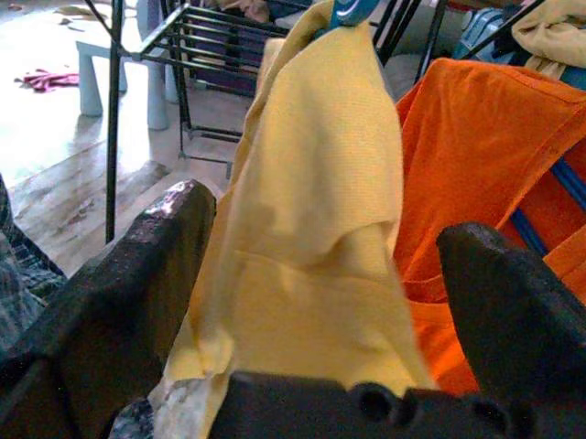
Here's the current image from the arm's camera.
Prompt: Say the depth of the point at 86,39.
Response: 41.2 in.

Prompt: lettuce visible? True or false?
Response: False.

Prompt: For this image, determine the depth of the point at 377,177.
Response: 3.9 in.

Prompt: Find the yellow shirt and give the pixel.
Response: 320,165

